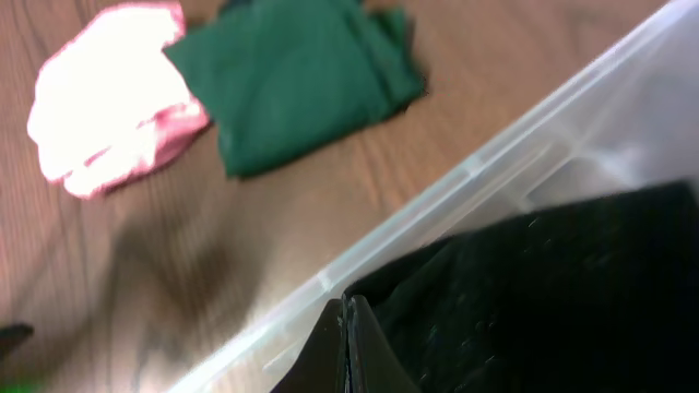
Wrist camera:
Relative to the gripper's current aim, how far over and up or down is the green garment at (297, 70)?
39 mm to the left, then 45 mm up
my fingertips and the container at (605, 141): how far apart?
288 mm
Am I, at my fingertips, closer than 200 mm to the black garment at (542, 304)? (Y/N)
Y
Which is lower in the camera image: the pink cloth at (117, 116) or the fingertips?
the fingertips
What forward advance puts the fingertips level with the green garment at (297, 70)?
217 mm
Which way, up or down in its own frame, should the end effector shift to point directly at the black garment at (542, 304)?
down
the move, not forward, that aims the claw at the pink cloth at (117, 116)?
204 mm to the left, then 5 mm up
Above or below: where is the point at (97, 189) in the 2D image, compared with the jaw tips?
above
